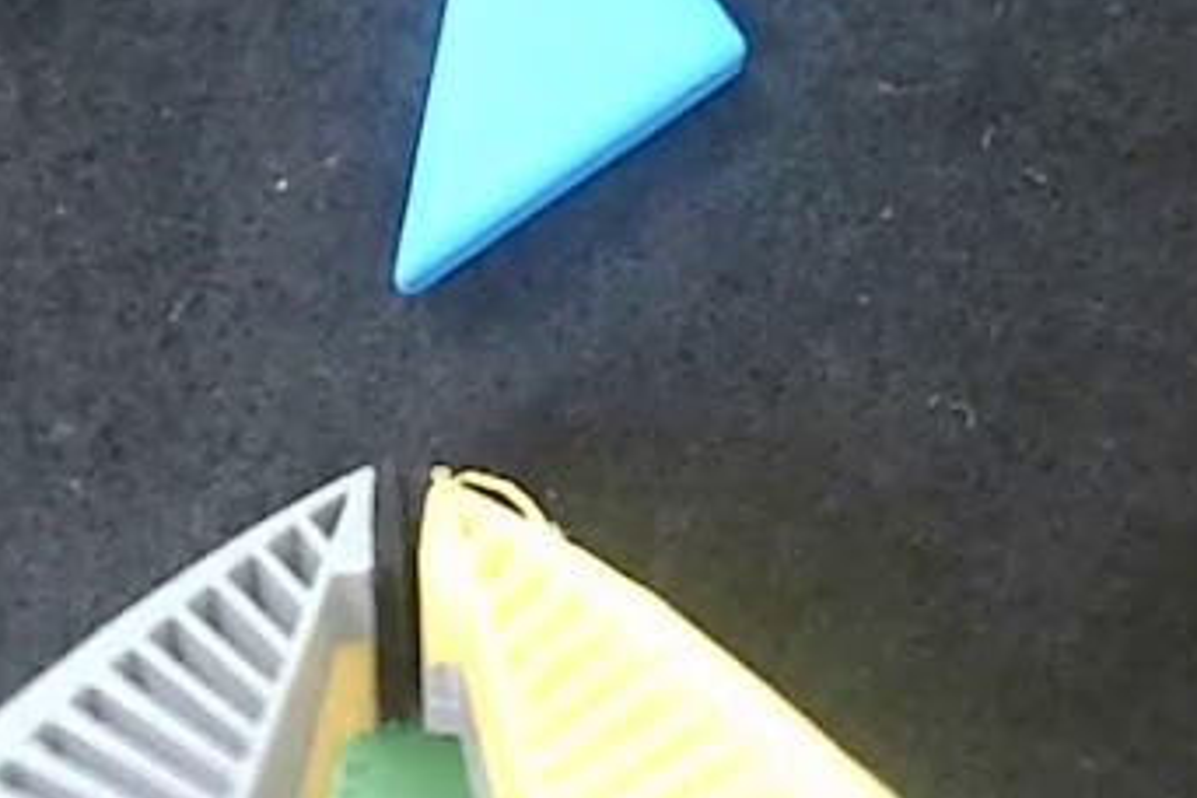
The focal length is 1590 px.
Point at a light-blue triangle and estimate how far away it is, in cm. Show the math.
Location: (551, 22)
Endpoints: (441, 8), (739, 67)
Apparent size = √((739 − 441)² + (67 − 8)²) = 304 px
Real size ≈ 2.4 cm
Depth = focal length × real size / apparent size = 1590 × 2.4 / 304 = 12.6 cm
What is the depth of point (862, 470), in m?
0.130
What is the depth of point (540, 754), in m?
0.099
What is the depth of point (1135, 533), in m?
0.128
